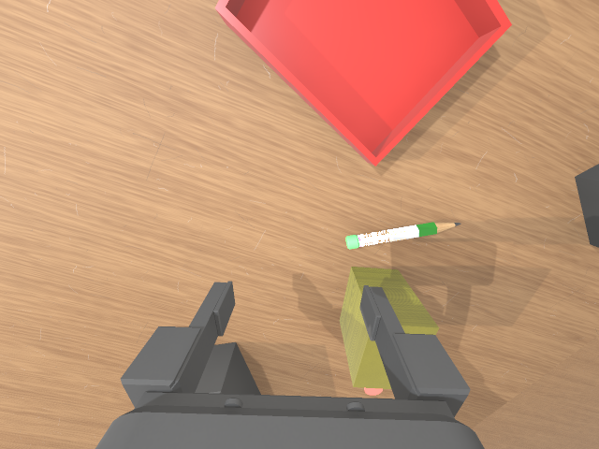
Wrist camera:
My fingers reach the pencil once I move 7.4 centimetres right, 0.8 centimetres up and 5.5 centimetres forward.
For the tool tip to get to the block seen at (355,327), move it 4.3 centimetres right, 5.7 centimetres down and 2.7 centimetres forward.
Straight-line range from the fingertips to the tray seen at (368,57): 13.9 centimetres.
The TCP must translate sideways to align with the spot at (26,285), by 25.1 centimetres left.
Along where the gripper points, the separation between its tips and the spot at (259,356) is 6.4 centimetres.
